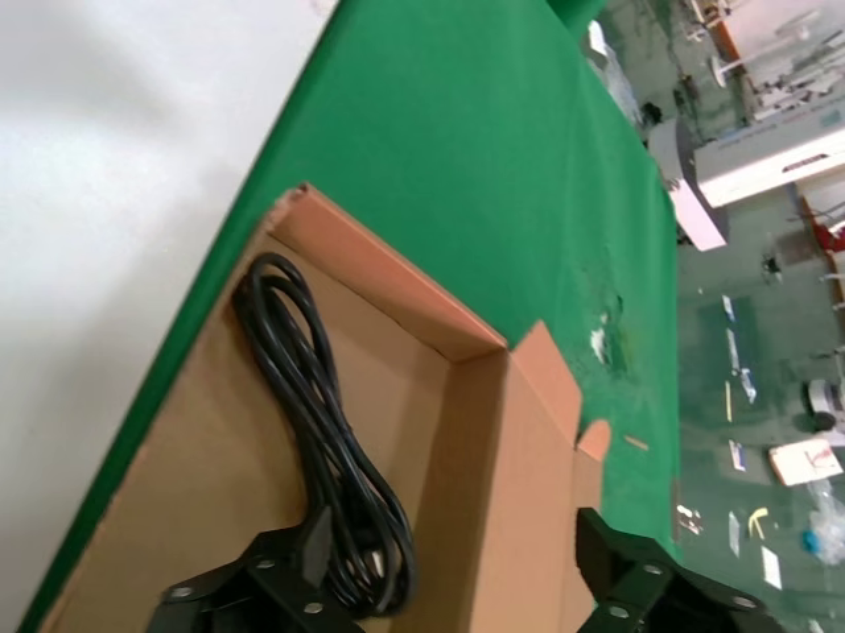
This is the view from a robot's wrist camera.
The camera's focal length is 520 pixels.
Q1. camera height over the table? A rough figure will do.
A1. 26cm.

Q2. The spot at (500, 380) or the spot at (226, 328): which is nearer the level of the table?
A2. The spot at (226, 328).

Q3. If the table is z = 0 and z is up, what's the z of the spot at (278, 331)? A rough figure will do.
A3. 2cm.

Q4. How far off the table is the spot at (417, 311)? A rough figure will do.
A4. 2cm.

